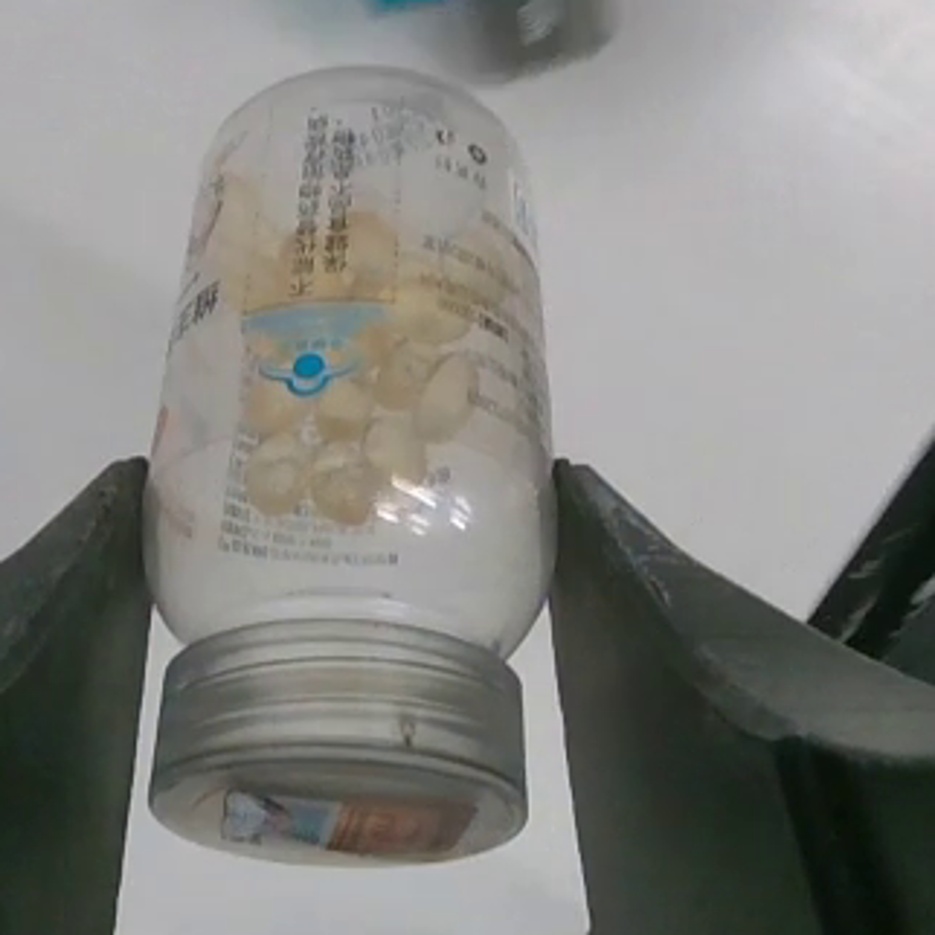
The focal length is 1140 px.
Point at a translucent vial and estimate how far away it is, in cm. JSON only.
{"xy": [349, 492], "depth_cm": 11.8}
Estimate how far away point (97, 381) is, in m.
0.380
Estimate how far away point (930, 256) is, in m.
0.382
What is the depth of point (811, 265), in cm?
38.1
